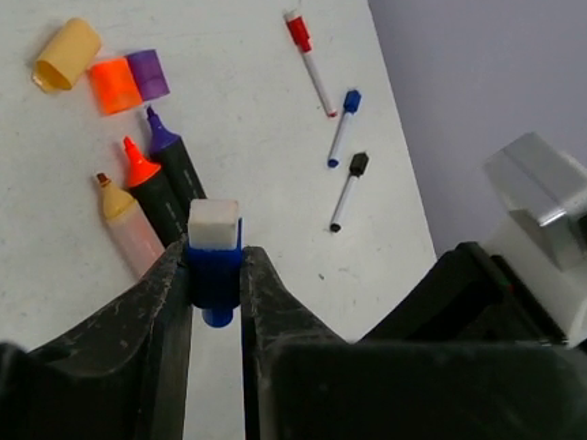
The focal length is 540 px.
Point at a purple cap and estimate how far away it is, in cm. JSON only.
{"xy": [146, 68], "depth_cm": 34.4}
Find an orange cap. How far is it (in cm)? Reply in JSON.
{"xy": [113, 83], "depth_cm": 32.4}
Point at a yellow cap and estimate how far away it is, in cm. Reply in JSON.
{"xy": [64, 59], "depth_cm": 29.4}
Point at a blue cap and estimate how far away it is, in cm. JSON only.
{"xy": [352, 100], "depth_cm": 57.1}
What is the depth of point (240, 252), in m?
0.13
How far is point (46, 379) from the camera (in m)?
0.04
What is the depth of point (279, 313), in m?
0.09
